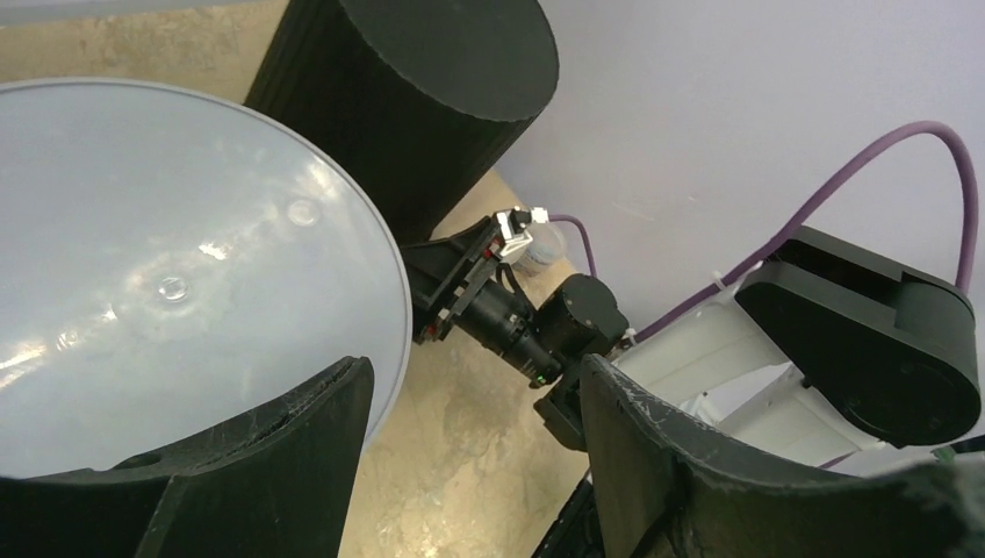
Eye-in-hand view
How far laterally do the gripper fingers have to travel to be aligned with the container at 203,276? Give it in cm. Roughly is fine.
left: 11cm
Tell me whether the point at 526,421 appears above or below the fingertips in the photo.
below
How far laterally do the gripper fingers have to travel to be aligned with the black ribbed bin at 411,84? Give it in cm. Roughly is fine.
left: 4cm
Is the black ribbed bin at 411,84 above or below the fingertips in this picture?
above
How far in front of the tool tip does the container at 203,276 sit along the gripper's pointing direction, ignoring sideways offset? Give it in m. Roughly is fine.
0.05m
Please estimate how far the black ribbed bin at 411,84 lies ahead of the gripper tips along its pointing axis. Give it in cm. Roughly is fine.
20cm
